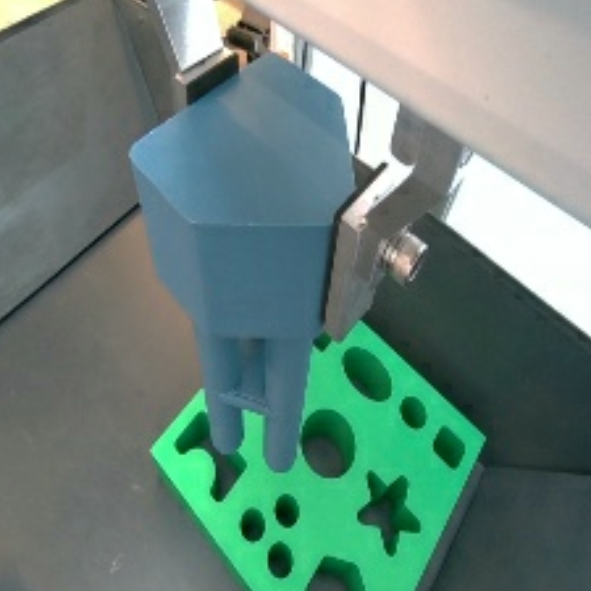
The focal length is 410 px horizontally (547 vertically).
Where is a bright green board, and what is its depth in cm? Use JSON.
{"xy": [405, 458], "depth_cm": 38.8}
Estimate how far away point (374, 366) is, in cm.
44.4
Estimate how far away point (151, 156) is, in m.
0.134
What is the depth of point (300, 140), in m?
0.134
